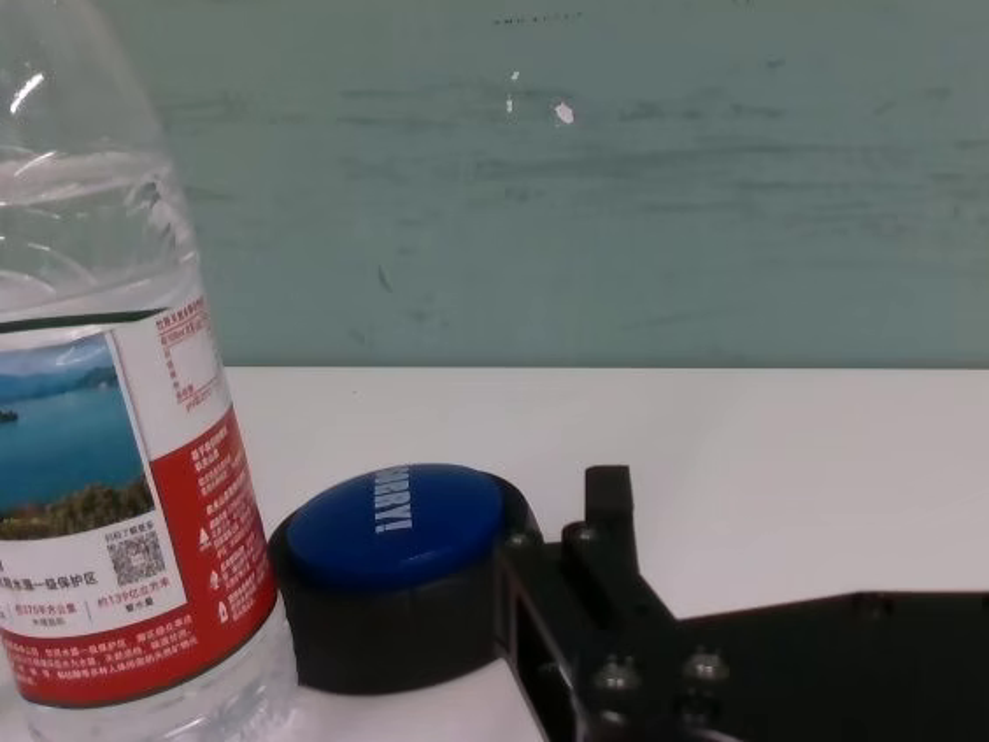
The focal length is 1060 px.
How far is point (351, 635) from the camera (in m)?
0.285
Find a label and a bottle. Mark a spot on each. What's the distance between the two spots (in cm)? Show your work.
Label: at (137, 579), depth ≈ 23.1 cm
Bottle: at (146, 628), depth ≈ 23.5 cm
Difference in the image plane ≈ 1.1 cm
Depth difference = 23.5 - 23.1 = 0.4 cm
Distance = √(difference in the image plane² + depth difference²) = √(1.1² + 0.4²) = 1.2 cm
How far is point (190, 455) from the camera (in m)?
0.236
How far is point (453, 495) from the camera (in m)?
0.312
